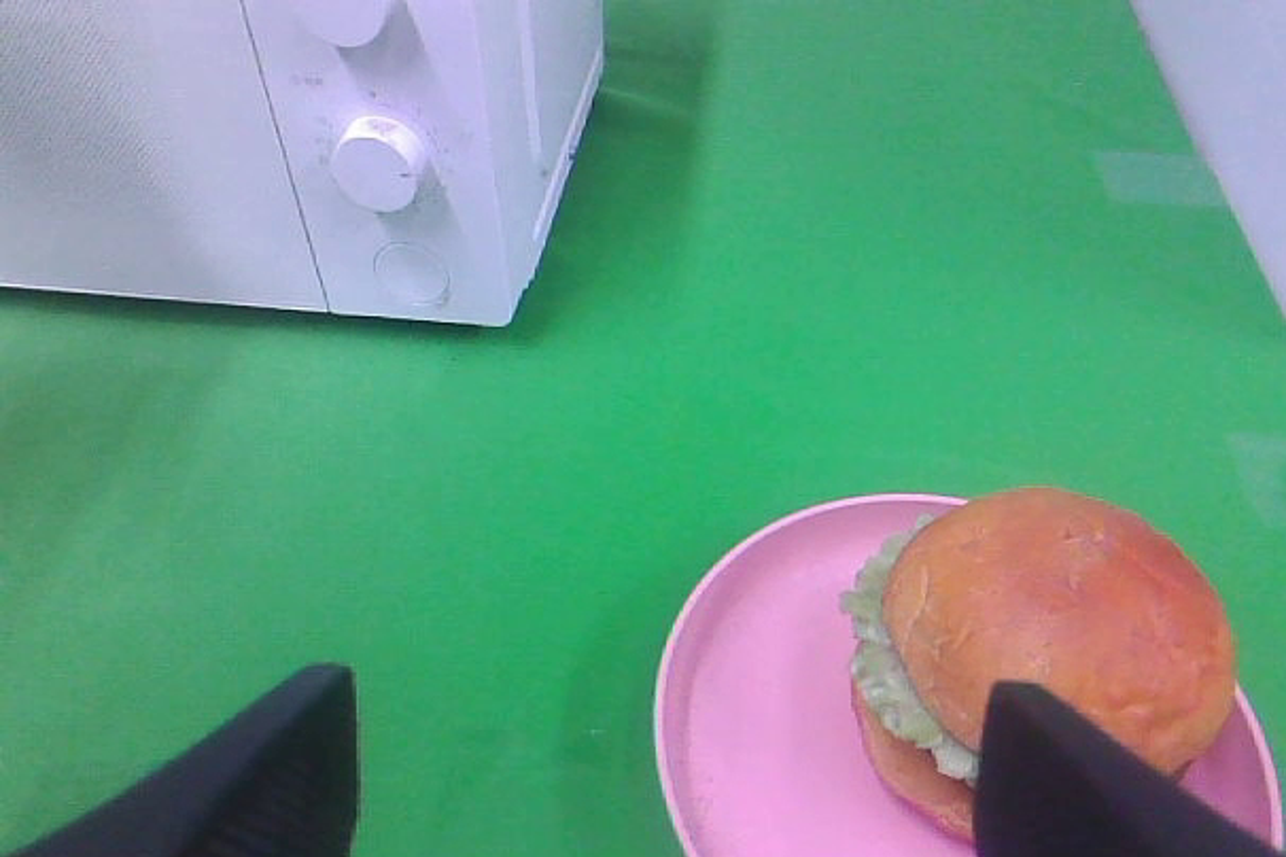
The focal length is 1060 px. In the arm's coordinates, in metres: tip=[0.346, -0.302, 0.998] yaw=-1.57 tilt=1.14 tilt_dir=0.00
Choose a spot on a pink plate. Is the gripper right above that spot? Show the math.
Pink plate: pixel (743, 743)
Spot straight below the gripper: below the image
Error right in the image ≈ 0.031 m
Error up in the image ≈ 0.135 m
Image right, in the arm's axes = (cos(yaw), sin(yaw)) = (cos(-1.57), sin(-1.57)) = (0.001, -1.000)
Image up, in the arm's axes = (-sin(yaw), cos(yaw)) = (1.000, 0.001)
Move = error right * image right + error up * image up = 0.031 * (0.001, -1.000) + 0.135 * (1.000, 0.001) = (0.135, -0.031) m
Target = tip + move = (0.346, -0.302) + (0.135, -0.031) = (0.481, -0.333) m
Distance to move = sqrt(0.135^2 + (-0.031)^2) = 0.139 m
Lined up (within 0.02 m)? 0.139 >= 0.02, so no
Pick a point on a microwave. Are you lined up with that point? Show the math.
Microwave: pixel (279, 149)
Spot straight below the gripper: below the image
Error right in the image ≈ -0.163 m
Error up in the image ≈ 0.356 m
Image right, in the arm's axes = (cos(yaw), sin(yaw)) = (cos(-1.57), sin(-1.57)) = (0.001, -1.000)
Image up, in the arm's axes = (-sin(yaw), cos(yaw)) = (1.000, 0.001)
Move = error right * image right + error up * image up = -0.163 * (0.001, -1.000) + 0.356 * (1.000, 0.001) = (0.356, 0.163) m
Target = tip + move = (0.346, -0.302) + (0.356, 0.163) = (0.702, -0.139) m
Distance to move = sqrt(0.356^2 + 0.163^2) = 0.392 m
Lined up (within 0.02 m)? 0.392 >= 0.02, so no
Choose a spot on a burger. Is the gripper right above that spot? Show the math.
Burger: pixel (1051, 624)
Spot straight below the gripper: below the image
Error right in the image ≈ 0.115 m
Error up in the image ≈ 0.124 m
Image right, in the arm's axes = (cos(yaw), sin(yaw)) = (cos(-1.57), sin(-1.57)) = (0.001, -1.000)
Image up, in the arm's axes = (-sin(yaw), cos(yaw)) = (1.000, 0.001)
Move = error right * image right + error up * image up = 0.115 * (0.001, -1.000) + 0.124 * (1.000, 0.001) = (0.124, -0.115) m
Target = tip + move = (0.346, -0.302) + (0.124, -0.115) = (0.470, -0.417) m
Distance to move = sqrt(0.124^2 + (-0.115)^2) = 0.169 m
Lined up (within 0.02 m)? 0.169 >= 0.02, so no
